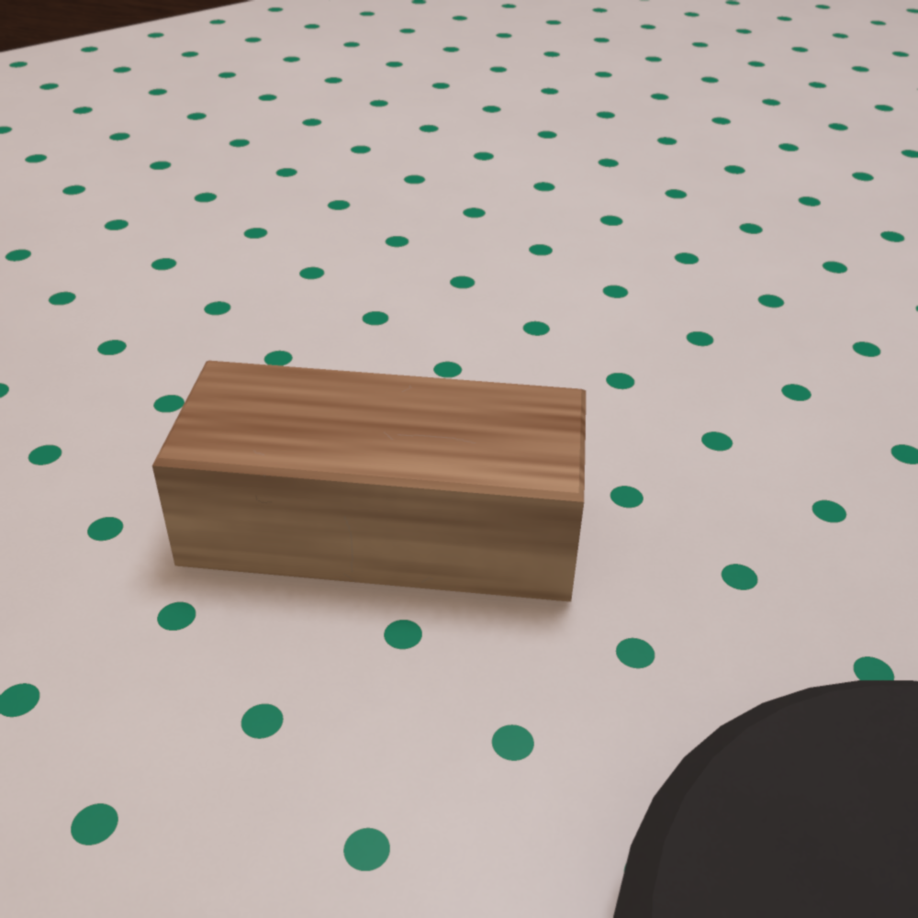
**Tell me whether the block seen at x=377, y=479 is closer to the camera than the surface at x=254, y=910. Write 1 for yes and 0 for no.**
0

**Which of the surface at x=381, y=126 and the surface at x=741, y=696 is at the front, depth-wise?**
The surface at x=741, y=696, I think.

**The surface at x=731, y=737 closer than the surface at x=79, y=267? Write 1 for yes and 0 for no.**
1

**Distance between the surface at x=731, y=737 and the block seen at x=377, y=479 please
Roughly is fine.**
Close to 8 cm.

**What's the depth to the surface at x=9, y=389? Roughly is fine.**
Approximately 28 cm.

